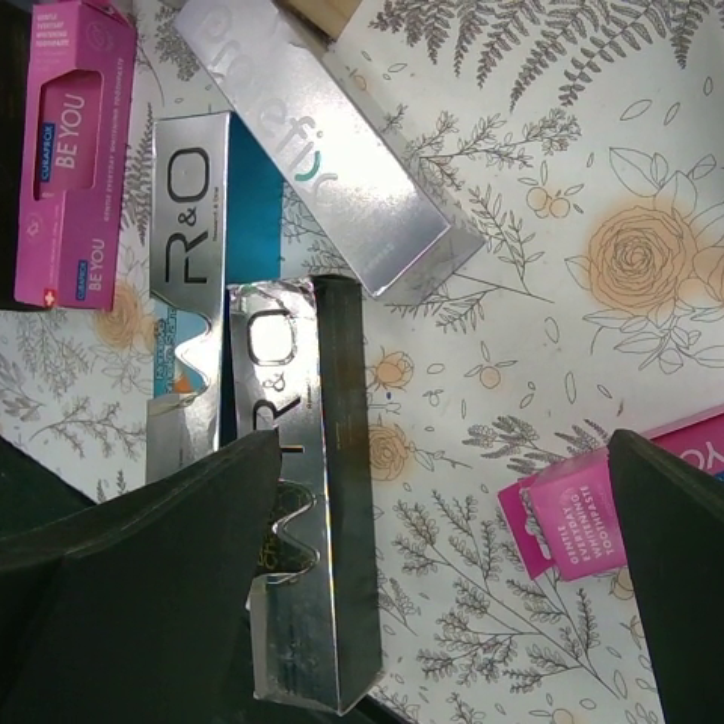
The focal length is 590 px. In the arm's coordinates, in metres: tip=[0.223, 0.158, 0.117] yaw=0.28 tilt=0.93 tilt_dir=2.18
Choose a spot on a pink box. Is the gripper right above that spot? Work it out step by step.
Pink box: at (82, 41)
Spot straight below the gripper: (545, 411)
Error right in the picture ≈ -0.233 m
Error up in the picture ≈ 0.185 m
Picture right, in the arm's axes = (cos(yaw), sin(yaw)) = (cos(0.28), sin(0.28)) = (0.961, 0.276)
Picture up, in the arm's axes = (-sin(yaw), cos(yaw)) = (-0.276, 0.961)
Move = error right × picture right + error up × picture up = -0.233 × (0.961, 0.276) + 0.185 × (-0.276, 0.961) = (-0.275, 0.113) m
Target = tip + move = (0.223, 0.158) + (-0.275, 0.113) = (-0.052, 0.271) m
Length of the move = √((-0.275)² + 0.113²) = 0.297 m
Lined up (within 0.02 m)? 0.297 ≥ 0.02, so no
